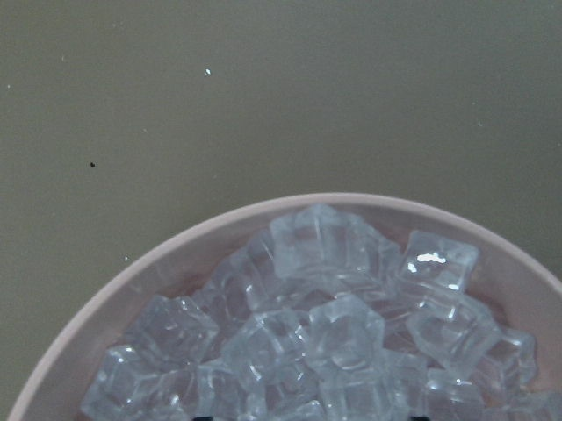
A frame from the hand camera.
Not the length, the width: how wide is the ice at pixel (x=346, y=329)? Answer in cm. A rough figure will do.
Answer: 3
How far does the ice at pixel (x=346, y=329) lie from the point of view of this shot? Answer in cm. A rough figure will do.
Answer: 15
